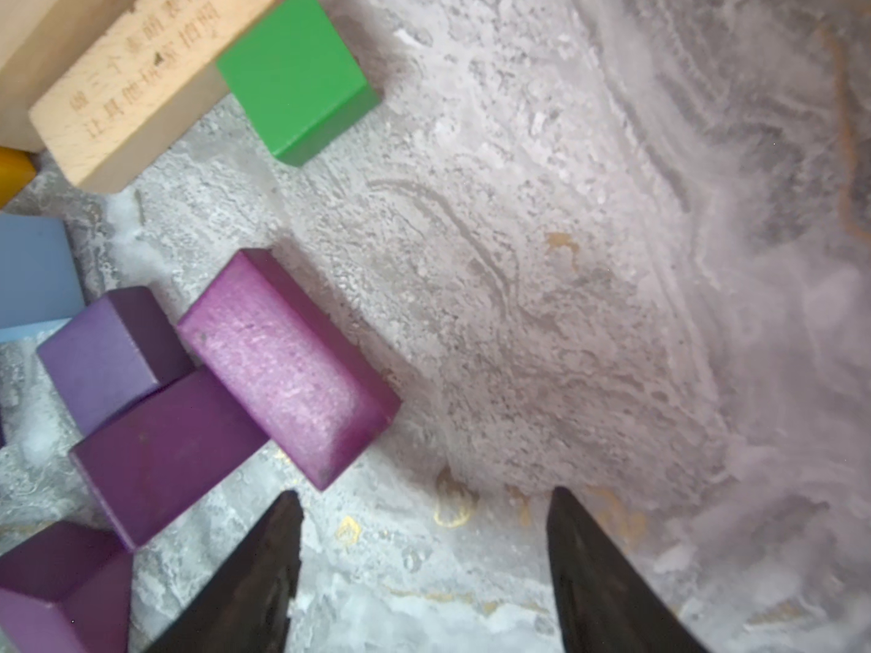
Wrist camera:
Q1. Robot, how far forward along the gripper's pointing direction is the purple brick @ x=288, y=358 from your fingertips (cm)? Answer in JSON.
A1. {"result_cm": 2.7}

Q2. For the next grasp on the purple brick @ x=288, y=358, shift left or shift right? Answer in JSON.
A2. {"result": "left"}

